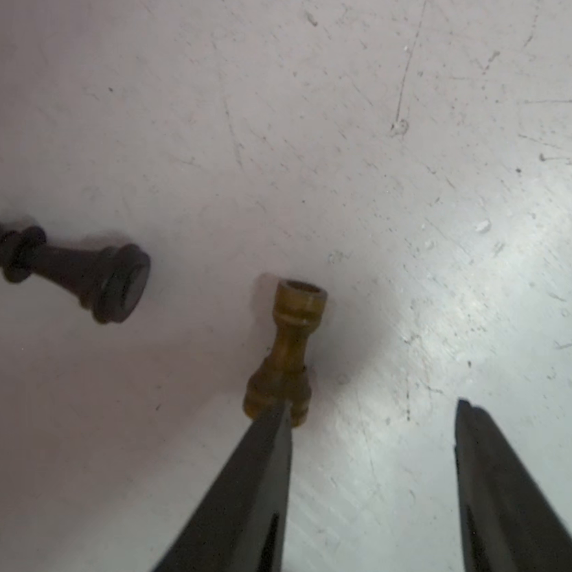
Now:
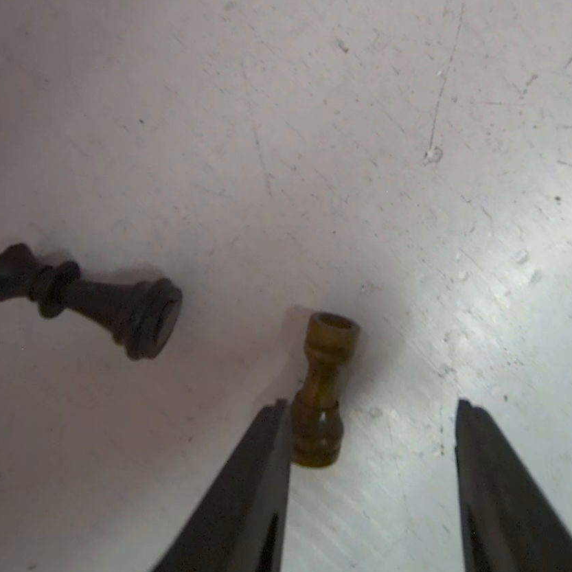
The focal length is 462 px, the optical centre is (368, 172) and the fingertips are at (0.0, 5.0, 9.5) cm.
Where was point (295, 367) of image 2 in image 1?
[263, 333]
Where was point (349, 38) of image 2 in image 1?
[318, 12]
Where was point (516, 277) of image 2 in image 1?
[479, 246]
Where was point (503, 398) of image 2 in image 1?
[467, 364]
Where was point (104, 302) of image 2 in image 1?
[70, 267]
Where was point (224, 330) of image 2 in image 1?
[193, 297]
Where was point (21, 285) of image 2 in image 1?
out of view
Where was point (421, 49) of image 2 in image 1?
[388, 25]
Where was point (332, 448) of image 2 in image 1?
[299, 410]
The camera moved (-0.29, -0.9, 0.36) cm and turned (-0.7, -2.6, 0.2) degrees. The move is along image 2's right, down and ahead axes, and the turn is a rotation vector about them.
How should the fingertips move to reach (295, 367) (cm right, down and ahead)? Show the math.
Match in image 1: (263, 333)
Lens distortion: small
With the camera's turn undone = (263, 333) rotated by (0.7, 2.6, -0.2) degrees = (286, 326)
Shift in y = 326 − 367 = -41 px
Pixels from centre = 326 − 172 = 154 px
Depth = (focal length × move down − pixels from centre × move ahead) ÷ shift = (462 × (-0.9) − 154 × 0.36) ÷ (-41) = (-415.8 − 55.44) ÷ (-41) = -471.24 ÷ (-41) = 11.5 cm
Right of the camera ≈ -1.8 cm
Down from the camera ≈ 4.5 cm
Offset = (right, down, depth) − fingertips = (-1.8, 4.5, 11.5) − (0.0, 5.0, 9.5) = (-1.8, -0.5, 2.0) cm
Between the fingers? no
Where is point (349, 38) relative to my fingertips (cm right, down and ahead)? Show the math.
Match in image 1: (318, 12)
Lens distortion: small
With the camera's turn undone = (318, 12) rotated by (0.7, 2.6, -0.2) degrees = (338, 6)
Shift in y = 6 − 38 = -32 px
Pixels from centre = 6 − 172 = -166 px
Depth = (focal length × move down − pixels from centre × move ahead) ÷ shift = (462 × (-0.9) − (-166) × 0.36) ÷ (-32) = (-415.8 − (-59.76)) ÷ (-32) = -356.04 ÷ (-32) = 11.1 cm
Right of the camera ≈ -0.5 cm
Down from the camera ≈ -3.0 cm
Offset = (right, down, depth) − fingertips = (-0.5, -3.0, 11.1) − (0.0, 5.0, 9.5) = (-0.5, -8.0, 1.6) cm
Between the fingers? no
